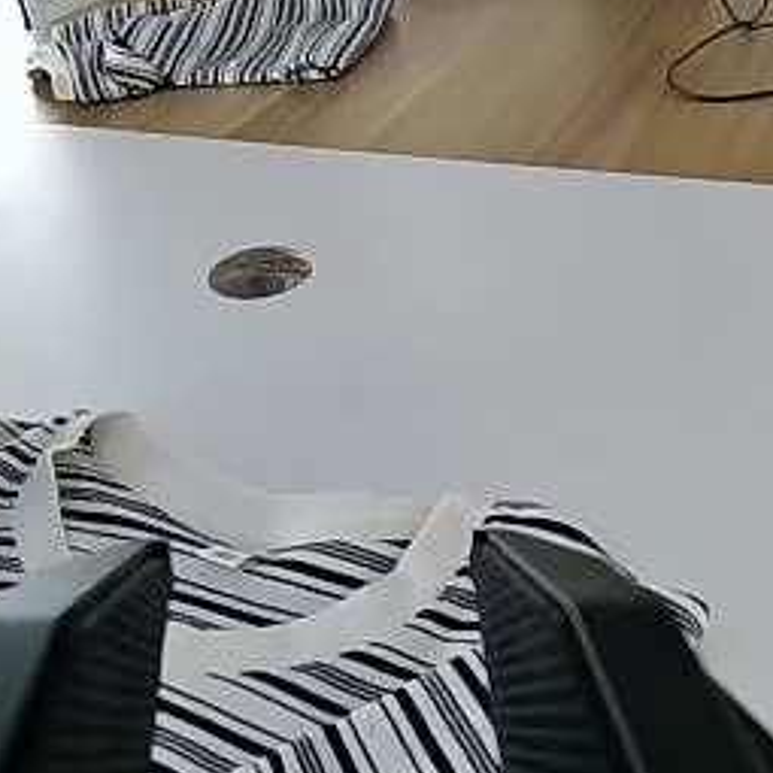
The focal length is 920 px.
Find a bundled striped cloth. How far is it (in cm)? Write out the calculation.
Location: (298, 22)
Edges: (48, 82), (391, 1)
Size in pixels = √((391 − 48)² + (82 − 1)²) = 352 px
Real size ≈ 24.0 cm
Distance = focal length × real size / size in pixels = 920 × 24.0 / 352 = 62.7 cm
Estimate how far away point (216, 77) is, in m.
0.611
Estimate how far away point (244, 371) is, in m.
0.348
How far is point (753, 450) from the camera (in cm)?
27.6
